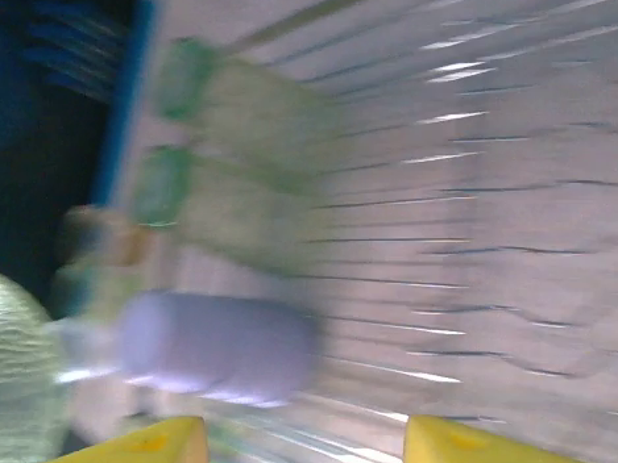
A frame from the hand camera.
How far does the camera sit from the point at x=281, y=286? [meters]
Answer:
I'd say 0.474 m.
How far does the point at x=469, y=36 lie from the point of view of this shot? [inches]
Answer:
It's 15.9 in away.
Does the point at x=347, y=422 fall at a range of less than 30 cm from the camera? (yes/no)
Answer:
No.
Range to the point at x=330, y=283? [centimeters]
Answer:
Approximately 43.7 cm.
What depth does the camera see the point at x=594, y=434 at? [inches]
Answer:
The point at x=594, y=434 sits about 11.2 in away.
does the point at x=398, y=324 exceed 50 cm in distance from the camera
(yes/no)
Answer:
No.
